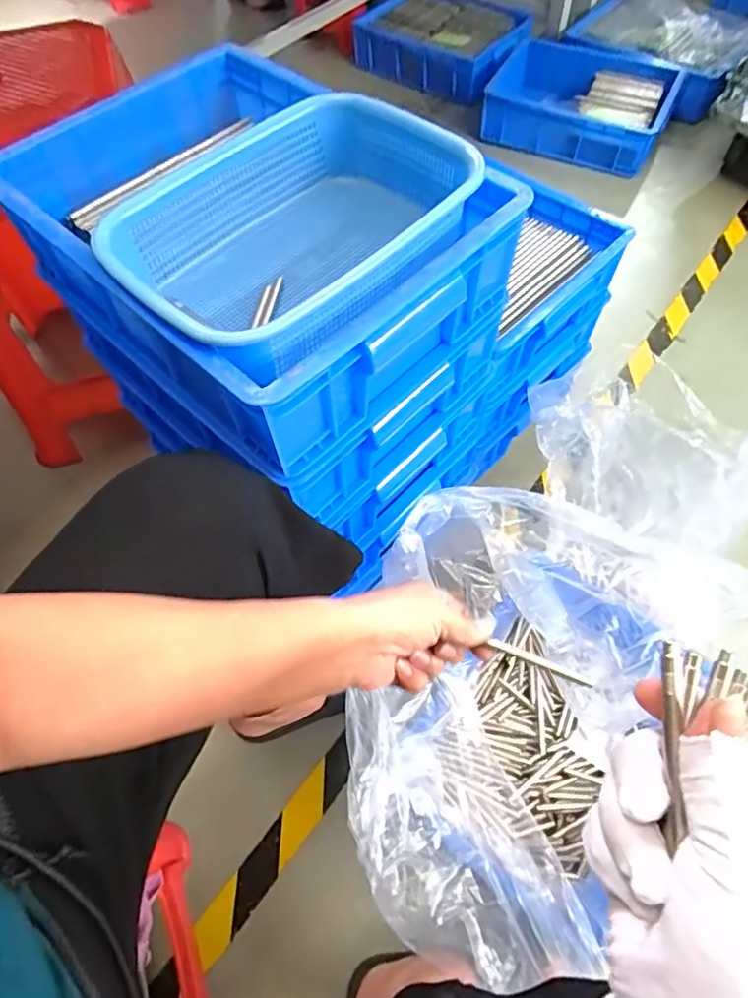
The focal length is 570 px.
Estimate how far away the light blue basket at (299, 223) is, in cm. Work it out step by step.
Endpoints: (162, 319), (423, 119)
Real span ≈ 27.4 cm
Apparent span = √((423 − 162)² + (319 − 119)²) = 329 px
Distance = focal length × real span / apparent span = 570 × 27.4 / 329 = 47.5 cm
